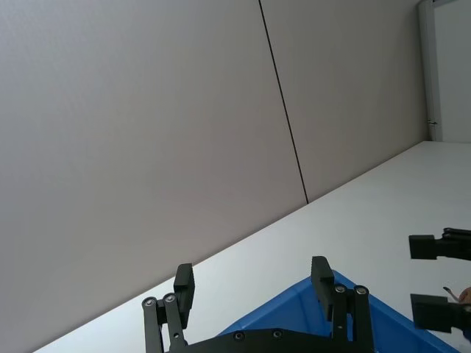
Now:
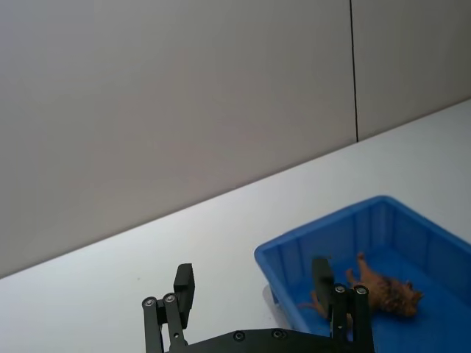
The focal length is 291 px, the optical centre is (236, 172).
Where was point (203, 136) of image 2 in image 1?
[149, 218]
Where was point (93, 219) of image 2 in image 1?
[26, 327]
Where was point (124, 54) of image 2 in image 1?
[58, 147]
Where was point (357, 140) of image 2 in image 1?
[307, 202]
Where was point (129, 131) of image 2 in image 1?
[67, 223]
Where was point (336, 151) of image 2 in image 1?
[288, 216]
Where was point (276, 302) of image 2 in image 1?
out of view
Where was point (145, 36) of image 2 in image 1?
[80, 128]
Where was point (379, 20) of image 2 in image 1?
[307, 93]
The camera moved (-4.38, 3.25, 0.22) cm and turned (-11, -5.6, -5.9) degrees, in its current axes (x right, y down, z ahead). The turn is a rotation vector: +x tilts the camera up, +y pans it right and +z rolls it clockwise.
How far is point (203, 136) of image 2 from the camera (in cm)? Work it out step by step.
Match in image 1: (149, 218)
Lens distortion: small
With the camera's turn undone = (149, 218) rotated by (11, 5.6, 5.9) degrees = (179, 154)
Shift in x = 179 - 203 = -24 px
Pixels from centre = 179 - 236 = -57 px
Depth = (focal length * move right - pixels from centre * move ahead) / shift = (291 * (-4.38) - (-57) * 0.22) / (-24) = (-1274.58 - (-12.54)) / (-24) = -1262.04 / (-24) = 52.6 cm
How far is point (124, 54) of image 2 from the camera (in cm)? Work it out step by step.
Match in image 1: (58, 147)
Lens distortion: small
With the camera's turn undone = (58, 147) rotated by (11, 5.6, 5.9) degrees = (95, 75)
Shift in x = 95 - 124 = -29 px
Pixels from centre = 95 - 236 = -141 px
Depth = (focal length * move right - pixels from centre * move ahead) / shift = (291 * (-4.38) - (-141) * 0.22) / (-29) = (-1274.58 - (-31.02)) / (-29) = -1243.56 / (-29) = 42.9 cm
